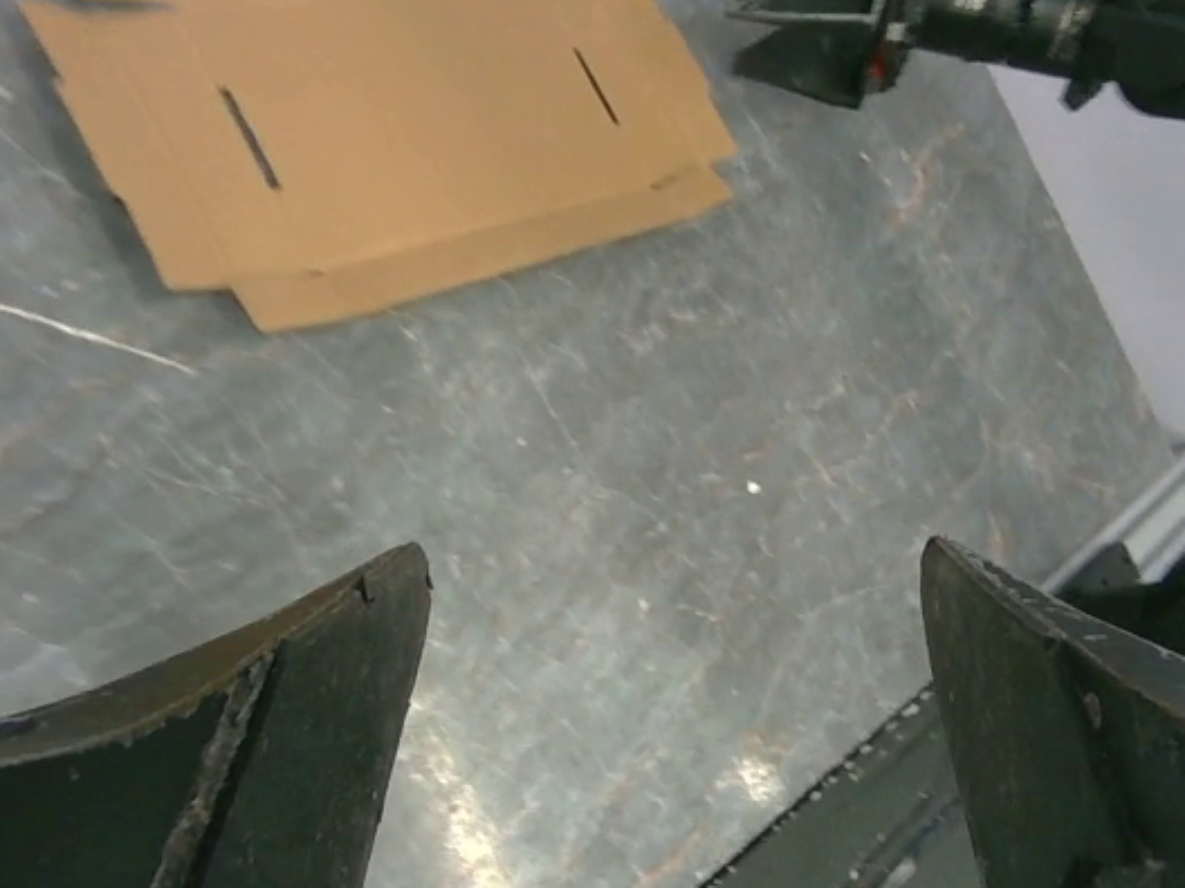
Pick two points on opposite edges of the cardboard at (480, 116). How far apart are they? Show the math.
Actual size ≈ 33.9 cm
Opposite edges: (72, 116), (717, 116)
Size in pixels = 717 - 72 = 645 px
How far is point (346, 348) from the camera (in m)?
0.375
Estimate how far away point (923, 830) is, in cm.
47.8
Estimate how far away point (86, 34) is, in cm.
34.9
